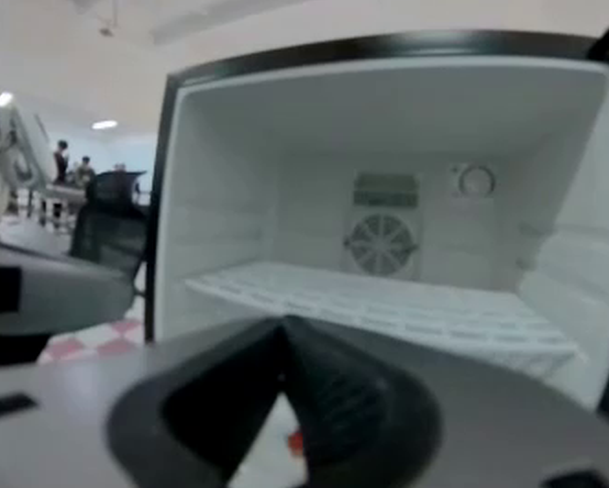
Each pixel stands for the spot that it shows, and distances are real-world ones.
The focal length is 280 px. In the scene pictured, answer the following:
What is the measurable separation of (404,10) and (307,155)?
3.25m

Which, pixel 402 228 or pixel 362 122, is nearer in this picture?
pixel 362 122

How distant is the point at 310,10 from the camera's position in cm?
248.9

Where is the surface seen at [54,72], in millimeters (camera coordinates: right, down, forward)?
(-3346, -2128, 2345)

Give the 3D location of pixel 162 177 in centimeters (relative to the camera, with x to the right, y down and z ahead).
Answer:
(-13.8, -6.1, 24.1)

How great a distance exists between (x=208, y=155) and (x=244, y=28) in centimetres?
358.7

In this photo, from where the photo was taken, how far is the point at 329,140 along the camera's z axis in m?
0.33

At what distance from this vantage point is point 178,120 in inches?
9.00

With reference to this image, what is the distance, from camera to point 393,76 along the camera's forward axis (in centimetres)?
16.6

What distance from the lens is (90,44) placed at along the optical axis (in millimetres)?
2361

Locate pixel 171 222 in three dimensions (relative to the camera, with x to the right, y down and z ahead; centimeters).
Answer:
(-12.8, -1.7, 24.9)

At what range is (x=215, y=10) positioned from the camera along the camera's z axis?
248.0 cm

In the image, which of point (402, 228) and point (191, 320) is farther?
point (402, 228)

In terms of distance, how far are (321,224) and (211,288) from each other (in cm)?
19.2

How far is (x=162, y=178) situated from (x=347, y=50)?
0.664ft

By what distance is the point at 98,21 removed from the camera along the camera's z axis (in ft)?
7.11

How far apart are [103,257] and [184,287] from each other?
85.6 cm

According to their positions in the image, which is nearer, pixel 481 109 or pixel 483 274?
pixel 481 109

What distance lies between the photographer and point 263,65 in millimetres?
188

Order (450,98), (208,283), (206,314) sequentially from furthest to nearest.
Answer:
(206,314), (208,283), (450,98)

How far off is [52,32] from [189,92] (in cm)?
419.8

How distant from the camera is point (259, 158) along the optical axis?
0.36m

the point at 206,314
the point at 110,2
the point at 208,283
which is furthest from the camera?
the point at 110,2
